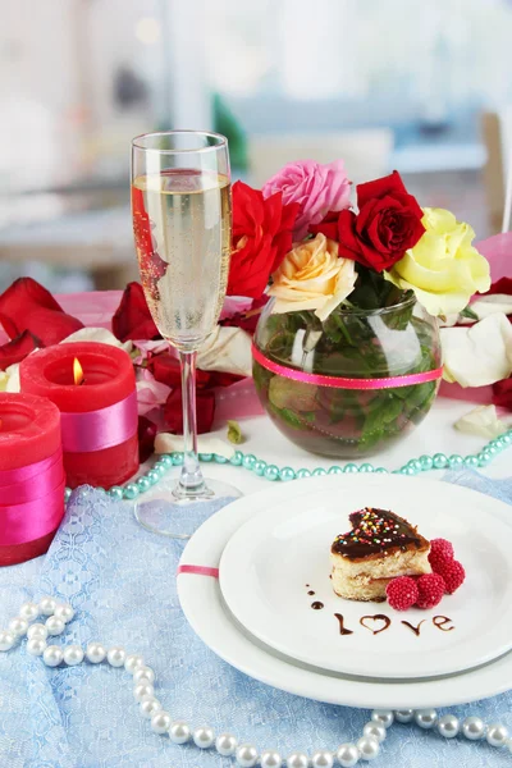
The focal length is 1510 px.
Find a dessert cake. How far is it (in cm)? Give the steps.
Location: (376, 554)
Endpoints: (333, 580), (416, 530)
Size in the image = sqrt((416 - 333)^2 + (580 - 530)^2) = 97 px
True size: about 4.9 cm
Depth = focal length * true size / size in the image = 1510 * 4.9 / 97 = 76.3 cm
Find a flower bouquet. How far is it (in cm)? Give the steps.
Location: (348, 302)
Endpoints: (336, 164), (364, 453)
Size in the image = sqrt((364 - 336)^2 + (453 - 164)^2) = 290 px
True size: about 17.3 cm
Depth = focal length * true size / size in the image = 1510 * 17.3 / 290 = 90.1 cm
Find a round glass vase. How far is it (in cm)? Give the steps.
Location: (347, 360)
Endpoints: (256, 387), (440, 364)
Size in the image = sqrt((440 - 256)^2 + (387 - 364)^2) = 185 px
True size: about 11.3 cm
Depth = focal length * true size / size in the image = 1510 * 11.3 / 185 = 92.2 cm
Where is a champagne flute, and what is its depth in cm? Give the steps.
Location: (182, 277)
Endpoints: (182, 131), (182, 538)
Size in the image = 538 - 131 = 407 px
True size: about 22.2 cm
Depth = focal length * true size / size in the image = 1510 * 22.2 / 407 = 82.4 cm
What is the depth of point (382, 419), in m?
0.923
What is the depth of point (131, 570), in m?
0.821
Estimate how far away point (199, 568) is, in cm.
77.0
